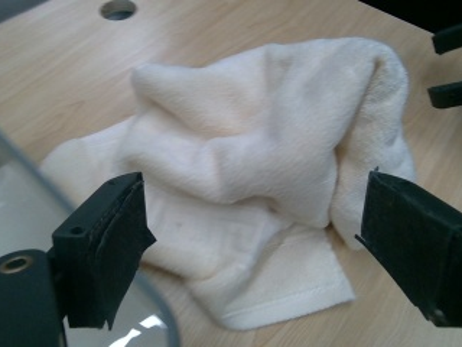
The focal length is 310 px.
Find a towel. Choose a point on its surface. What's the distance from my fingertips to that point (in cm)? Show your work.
Where the fingertips would meet: at (250, 191), depth: about 11.2 cm
Towel: at (256, 145), depth: about 21.7 cm
Ahead = object depth - fingertip depth = 21.7 - 11.2 = 10.5 cm
Right of the fingertips: about 1.4 cm
Down from the fingertips: about -2.6 cm
Straight-line distance = sqrt(ahead^2 + right^2 + down^2) = sqrt(10.5^2 + 1.4^2 + (-2.6)^2) = 10.9 cm
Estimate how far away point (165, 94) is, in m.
0.24
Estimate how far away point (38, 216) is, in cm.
26.1
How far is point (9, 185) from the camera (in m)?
0.28
